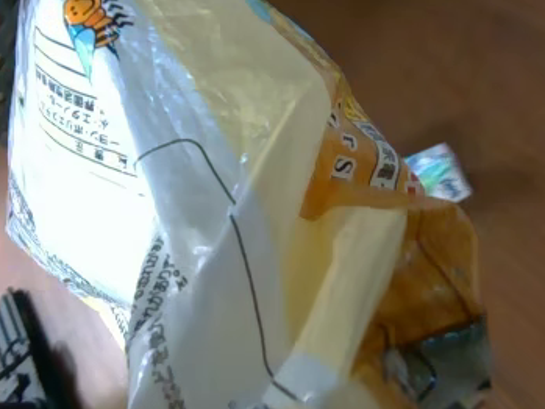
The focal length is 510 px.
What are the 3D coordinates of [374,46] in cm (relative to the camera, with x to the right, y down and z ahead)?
(10.0, -15.6, 49.9)

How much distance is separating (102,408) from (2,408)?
9.5 centimetres

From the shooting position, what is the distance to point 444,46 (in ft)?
1.51

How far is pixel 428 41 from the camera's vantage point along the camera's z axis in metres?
0.47

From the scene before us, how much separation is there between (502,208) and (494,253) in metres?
0.04

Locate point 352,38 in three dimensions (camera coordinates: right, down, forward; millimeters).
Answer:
(82, -169, 518)

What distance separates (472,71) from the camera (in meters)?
0.44

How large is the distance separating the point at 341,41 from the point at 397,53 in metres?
0.07

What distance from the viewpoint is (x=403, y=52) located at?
479 millimetres

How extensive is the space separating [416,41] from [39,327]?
1.795 feet

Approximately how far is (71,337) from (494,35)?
55.0 cm

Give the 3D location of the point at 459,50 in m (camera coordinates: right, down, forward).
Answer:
(0.167, -0.137, 0.448)

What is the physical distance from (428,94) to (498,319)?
0.672 feet

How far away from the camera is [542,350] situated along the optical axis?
0.34 metres

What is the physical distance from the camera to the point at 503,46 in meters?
0.43

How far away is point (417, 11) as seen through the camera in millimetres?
486

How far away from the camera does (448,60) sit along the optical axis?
451mm

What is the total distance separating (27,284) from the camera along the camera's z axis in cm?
67.4
